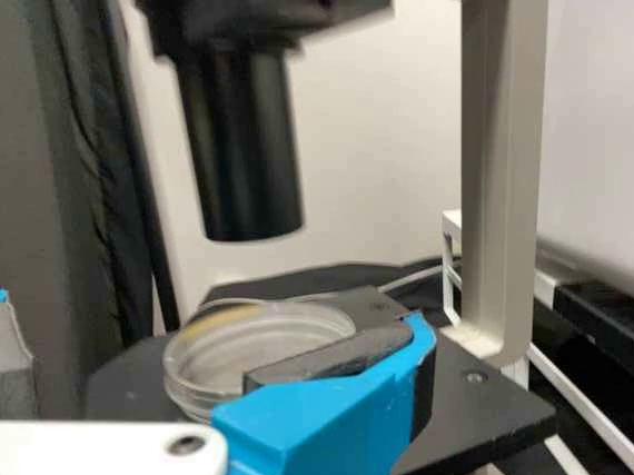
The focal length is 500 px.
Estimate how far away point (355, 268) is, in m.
0.94
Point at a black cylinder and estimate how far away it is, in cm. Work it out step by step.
Pixel: (234, 82)
Opposite edges: (226, 43), (261, 238)
Apparent size = √((261 - 226)² + (238 - 43)²) = 198 px
Real size ≈ 7.2 cm
Depth = focal length × real size / apparent size = 500 × 7.2 / 198 = 18.2 cm
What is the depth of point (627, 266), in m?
0.33
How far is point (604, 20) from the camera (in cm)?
32.6
